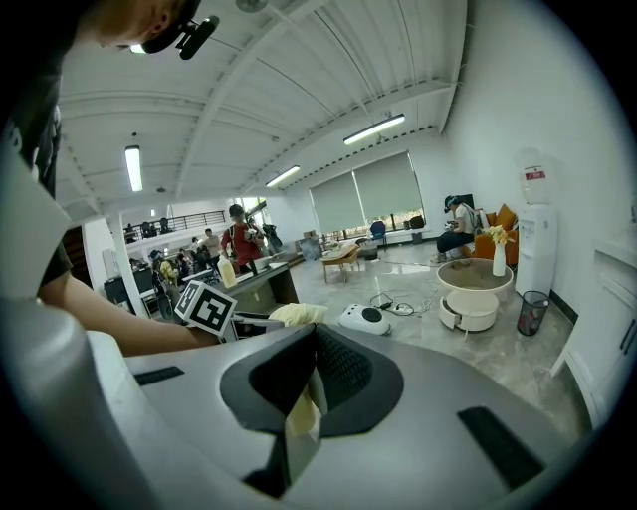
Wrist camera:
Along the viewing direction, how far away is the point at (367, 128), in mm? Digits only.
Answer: 2103
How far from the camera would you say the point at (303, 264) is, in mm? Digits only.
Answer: 4773
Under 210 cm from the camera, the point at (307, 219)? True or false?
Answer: False.
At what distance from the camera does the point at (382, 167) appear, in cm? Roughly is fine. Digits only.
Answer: 366
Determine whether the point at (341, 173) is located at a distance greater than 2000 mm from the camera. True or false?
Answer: True.
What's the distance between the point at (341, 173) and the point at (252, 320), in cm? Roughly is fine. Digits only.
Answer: 480
